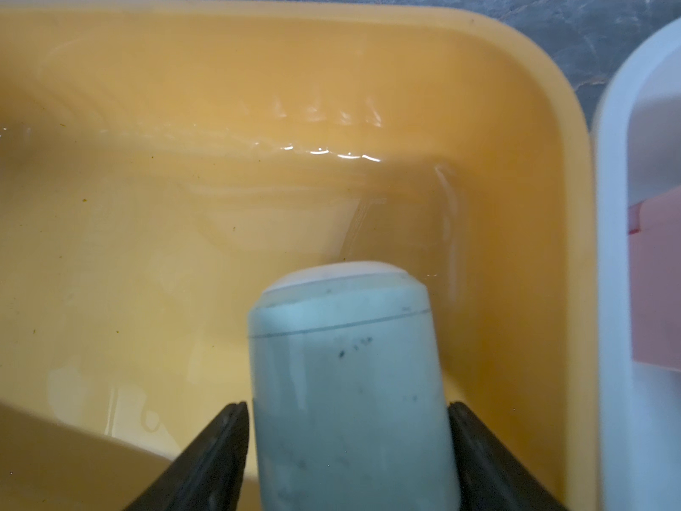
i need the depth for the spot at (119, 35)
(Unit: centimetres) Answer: It's about 12.6 centimetres away.
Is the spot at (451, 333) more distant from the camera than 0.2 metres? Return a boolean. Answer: false
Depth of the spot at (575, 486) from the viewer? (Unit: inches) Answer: About 2.7 inches from the camera.
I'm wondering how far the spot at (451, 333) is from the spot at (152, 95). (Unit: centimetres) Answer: About 19.5 centimetres apart.
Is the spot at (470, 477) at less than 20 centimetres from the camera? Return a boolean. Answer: true
